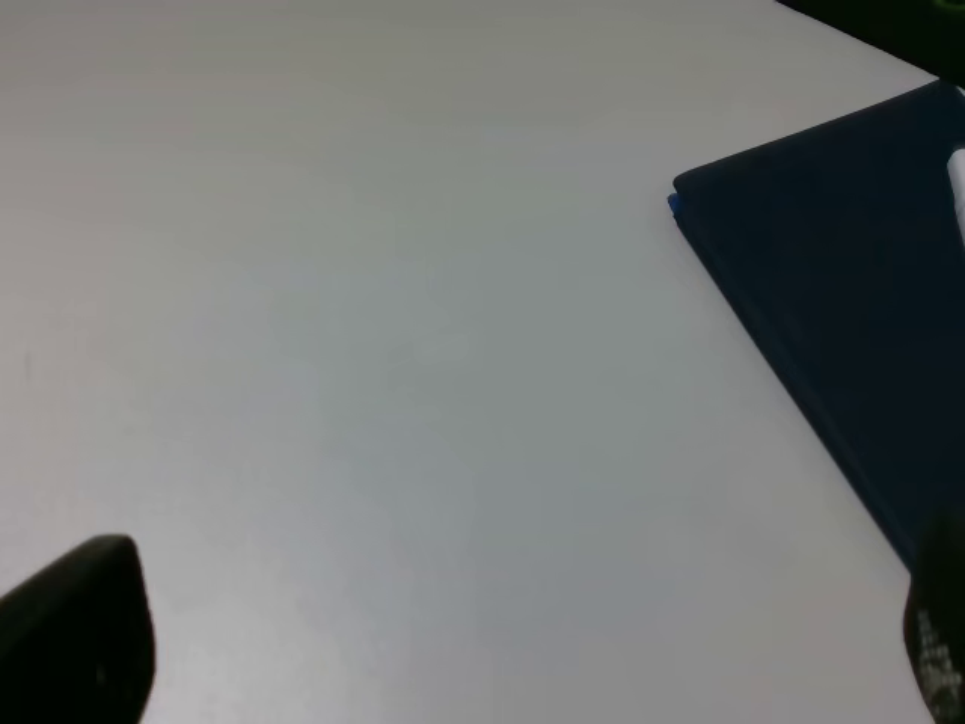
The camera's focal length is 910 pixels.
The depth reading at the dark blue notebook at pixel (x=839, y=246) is 42 cm.
